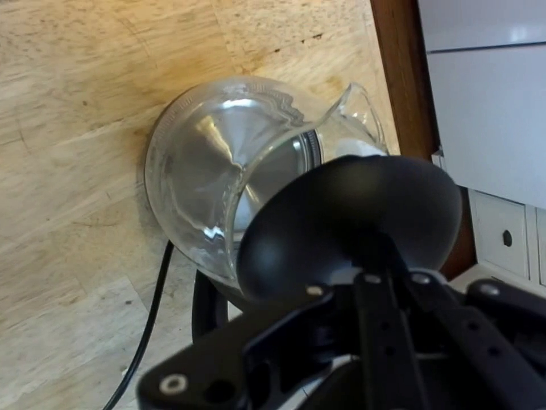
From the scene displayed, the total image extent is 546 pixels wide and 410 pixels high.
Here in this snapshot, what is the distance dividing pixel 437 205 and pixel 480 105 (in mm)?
1343

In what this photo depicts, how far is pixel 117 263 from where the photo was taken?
1.271 feet

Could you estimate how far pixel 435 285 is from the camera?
122 mm

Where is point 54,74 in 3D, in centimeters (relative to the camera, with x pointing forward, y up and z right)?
(32.9, 9.9, -16.5)

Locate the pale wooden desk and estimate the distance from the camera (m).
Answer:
(34, 188), 0.346 m

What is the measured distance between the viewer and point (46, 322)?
37.9 centimetres

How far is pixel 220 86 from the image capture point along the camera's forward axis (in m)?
0.314

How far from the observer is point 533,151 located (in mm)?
1233

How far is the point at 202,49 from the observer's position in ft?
1.191

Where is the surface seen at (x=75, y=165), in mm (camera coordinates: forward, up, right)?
(352, 32, -160)

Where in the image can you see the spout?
(350, 99)

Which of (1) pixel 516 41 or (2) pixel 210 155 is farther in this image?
(1) pixel 516 41

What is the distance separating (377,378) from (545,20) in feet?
4.130

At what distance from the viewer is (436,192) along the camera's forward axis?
16.9 cm

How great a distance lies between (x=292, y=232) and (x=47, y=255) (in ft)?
0.928

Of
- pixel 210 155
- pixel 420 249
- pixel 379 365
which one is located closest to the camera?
pixel 379 365

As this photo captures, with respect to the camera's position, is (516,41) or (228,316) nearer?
(228,316)

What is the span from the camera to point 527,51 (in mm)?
1101

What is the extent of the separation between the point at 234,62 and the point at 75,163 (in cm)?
15.9
